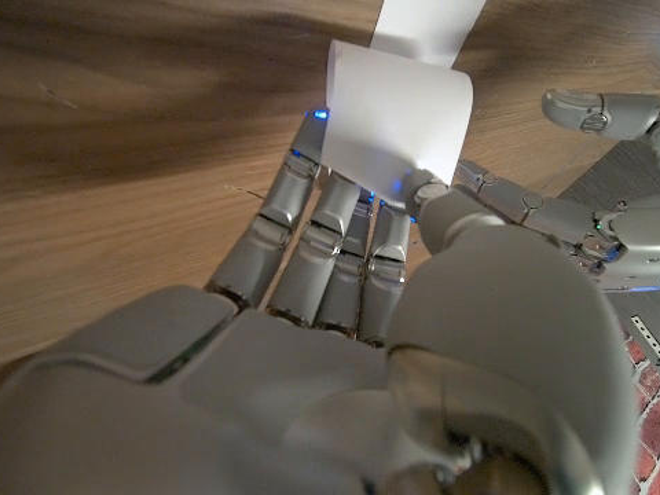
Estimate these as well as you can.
How far apart are the paper at (399, 112) and the spot at pixel (160, 139) in real space, point to point (cm)?
=> approximately 13 centimetres
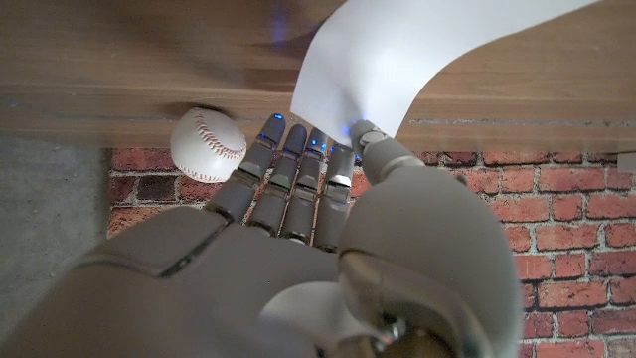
How far apart are the spot at pixel (455, 57) and the spot at pixel (417, 272) in real space, point to point (cm)?
=> approximately 14 centimetres
